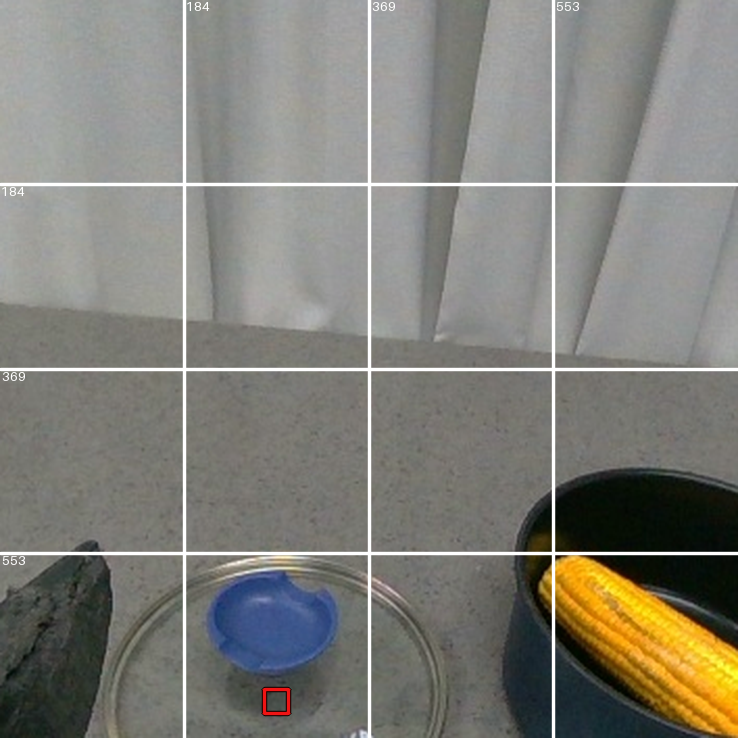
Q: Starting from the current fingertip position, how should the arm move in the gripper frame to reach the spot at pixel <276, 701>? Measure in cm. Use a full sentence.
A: In gripper coordinates, the offset from the fingertips to the spot at pixel <276, 701> is 5.9 cm to the left, 25.9 cm down and 20.9 cm forward.
